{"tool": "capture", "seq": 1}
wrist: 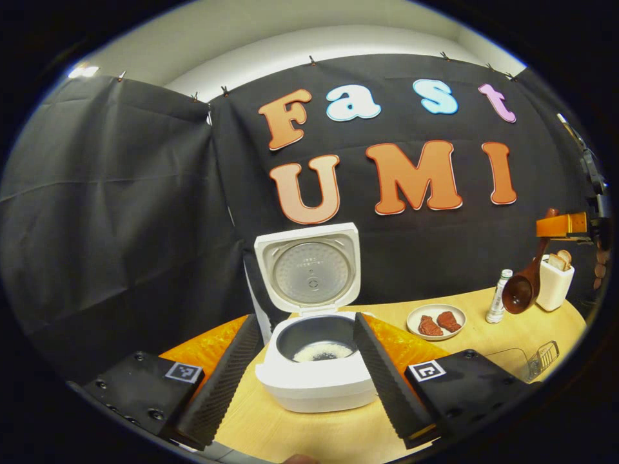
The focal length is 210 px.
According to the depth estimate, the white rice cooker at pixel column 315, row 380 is twenty-five centimetres from the camera.
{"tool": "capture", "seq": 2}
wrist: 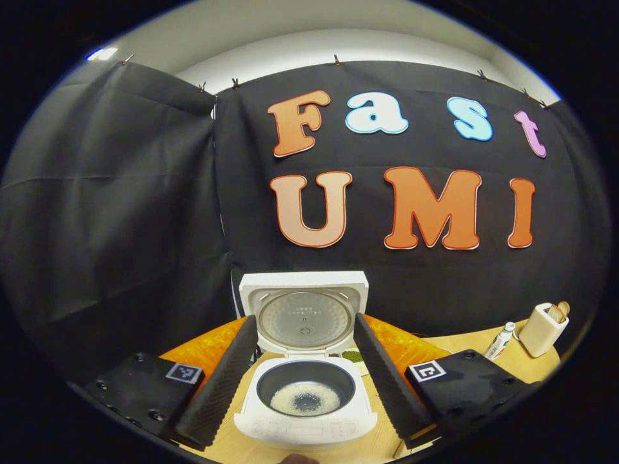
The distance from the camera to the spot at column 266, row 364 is thirty-eight centimetres.
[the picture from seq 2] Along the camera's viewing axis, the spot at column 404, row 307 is sixty-six centimetres out.
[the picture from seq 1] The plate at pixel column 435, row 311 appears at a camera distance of fifty-five centimetres.
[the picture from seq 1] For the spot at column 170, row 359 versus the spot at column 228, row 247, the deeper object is the spot at column 228, row 247.
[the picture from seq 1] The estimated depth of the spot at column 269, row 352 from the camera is thirty-five centimetres.
